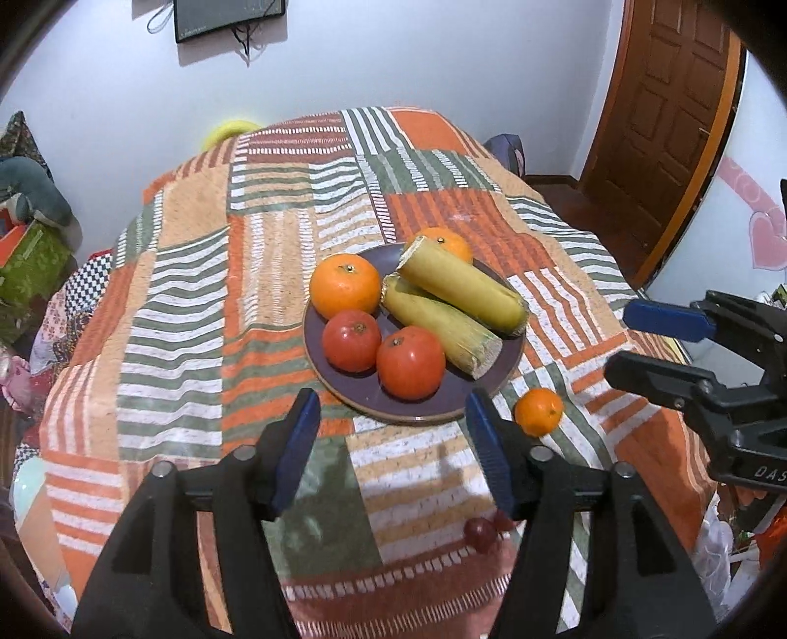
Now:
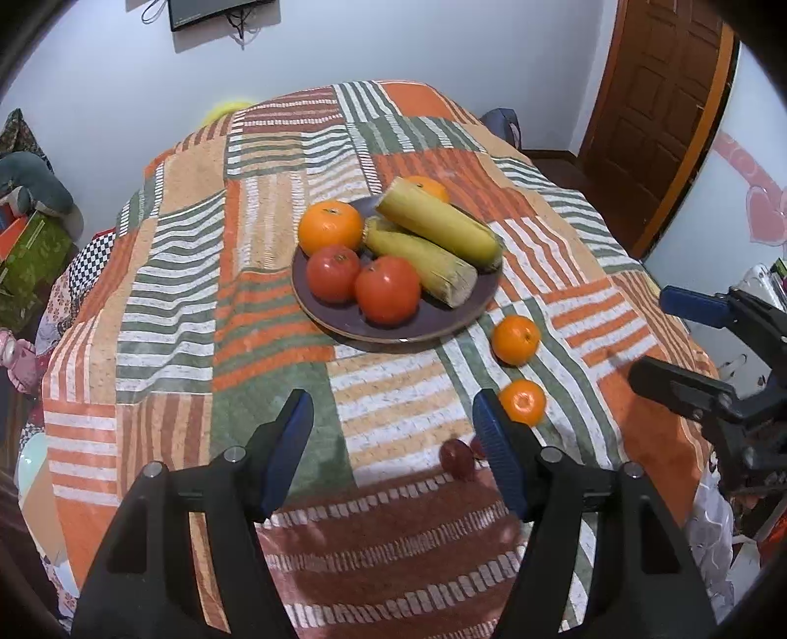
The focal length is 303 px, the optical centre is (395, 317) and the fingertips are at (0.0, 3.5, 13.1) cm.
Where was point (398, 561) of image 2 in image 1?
[423, 627]
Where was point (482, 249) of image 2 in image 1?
[507, 316]
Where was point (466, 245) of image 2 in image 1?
[491, 312]
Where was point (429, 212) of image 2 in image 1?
[453, 277]
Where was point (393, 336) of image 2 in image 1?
[416, 412]
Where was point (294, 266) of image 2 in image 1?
[306, 324]
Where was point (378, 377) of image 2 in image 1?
[400, 452]
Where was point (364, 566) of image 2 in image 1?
[391, 633]
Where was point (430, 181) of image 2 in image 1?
[450, 233]
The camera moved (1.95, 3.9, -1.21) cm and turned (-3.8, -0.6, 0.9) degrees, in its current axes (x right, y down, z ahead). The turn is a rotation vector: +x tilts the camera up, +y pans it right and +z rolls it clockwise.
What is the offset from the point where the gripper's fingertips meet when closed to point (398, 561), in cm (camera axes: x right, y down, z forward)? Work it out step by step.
In image 1: (423, 627)
Lens distortion: too large to triangulate
Depth: about 13.3 cm
Right of the camera: about 0.1 cm
Down from the camera: about 14.2 cm
From the fingertips = (right, down, depth) - fingertips = (0.1, 14.2, 13.3) - (0.0, 3.5, 13.1) = (0.1, 10.7, 0.2) cm
Would closing now pinch that exact spot? no
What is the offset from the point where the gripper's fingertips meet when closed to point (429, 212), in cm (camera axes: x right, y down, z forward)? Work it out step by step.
In image 1: (453, 277)
Lens distortion: too large to triangulate
Depth: about 23.0 cm
Right of the camera: about 2.7 cm
Down from the camera: about -8.3 cm
From the fingertips = (right, down, depth) - fingertips = (2.7, -8.3, 23.0) - (0.0, 3.5, 13.1) = (2.7, -11.8, 9.9) cm
Would closing now pinch that exact spot? no
